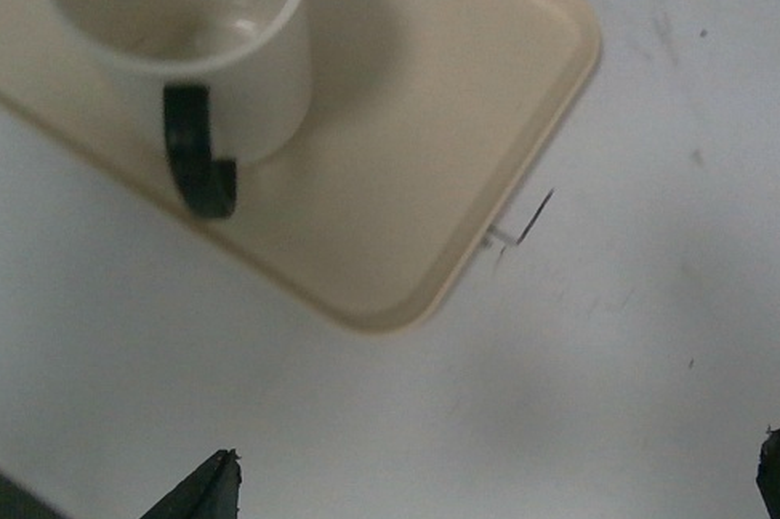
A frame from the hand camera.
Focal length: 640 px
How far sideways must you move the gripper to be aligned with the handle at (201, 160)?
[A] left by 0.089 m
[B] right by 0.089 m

A

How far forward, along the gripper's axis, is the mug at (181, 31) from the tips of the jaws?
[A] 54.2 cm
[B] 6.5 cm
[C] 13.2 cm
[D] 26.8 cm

D

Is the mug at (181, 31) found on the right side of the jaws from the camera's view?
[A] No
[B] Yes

A

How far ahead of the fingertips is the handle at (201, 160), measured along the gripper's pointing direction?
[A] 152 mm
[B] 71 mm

A

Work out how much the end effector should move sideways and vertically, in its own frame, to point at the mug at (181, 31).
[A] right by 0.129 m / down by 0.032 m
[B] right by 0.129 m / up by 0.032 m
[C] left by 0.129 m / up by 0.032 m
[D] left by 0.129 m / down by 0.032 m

C

